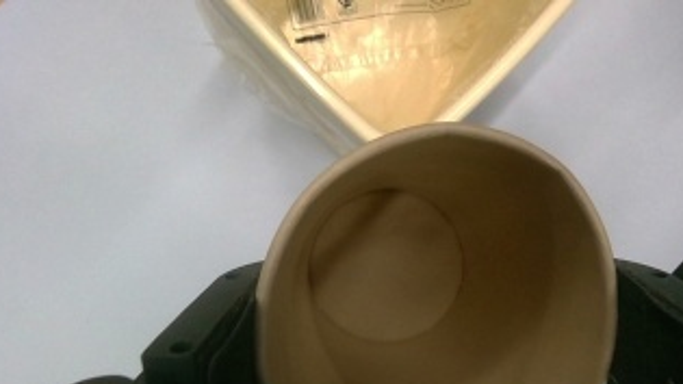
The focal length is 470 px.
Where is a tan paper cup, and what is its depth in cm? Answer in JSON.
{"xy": [436, 285], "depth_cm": 16.1}
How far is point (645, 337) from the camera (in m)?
0.078
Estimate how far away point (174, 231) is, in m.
0.338
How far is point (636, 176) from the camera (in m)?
0.403
